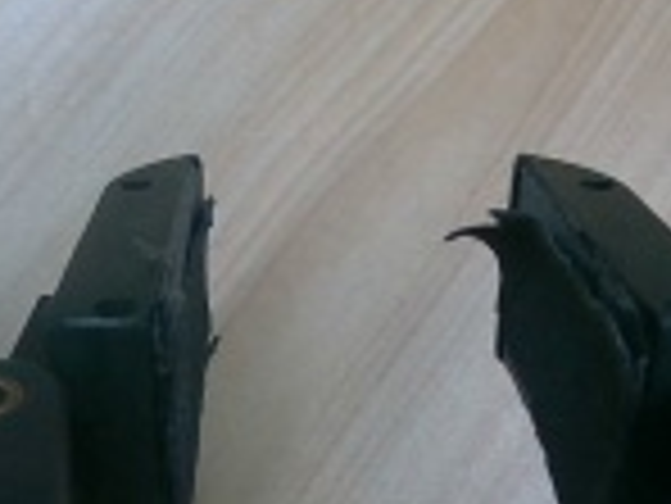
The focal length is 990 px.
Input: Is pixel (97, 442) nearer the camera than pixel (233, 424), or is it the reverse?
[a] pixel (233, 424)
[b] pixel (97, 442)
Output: [b]
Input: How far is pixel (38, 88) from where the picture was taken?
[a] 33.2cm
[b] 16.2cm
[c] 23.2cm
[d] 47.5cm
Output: [b]
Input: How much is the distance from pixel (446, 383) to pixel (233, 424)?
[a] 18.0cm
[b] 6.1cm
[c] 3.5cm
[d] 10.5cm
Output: [c]
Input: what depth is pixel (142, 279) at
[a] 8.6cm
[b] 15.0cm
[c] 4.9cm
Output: [a]
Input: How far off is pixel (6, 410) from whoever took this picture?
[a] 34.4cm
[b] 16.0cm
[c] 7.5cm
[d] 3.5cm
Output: [c]
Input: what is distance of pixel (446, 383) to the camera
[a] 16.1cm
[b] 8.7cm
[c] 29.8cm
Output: [a]
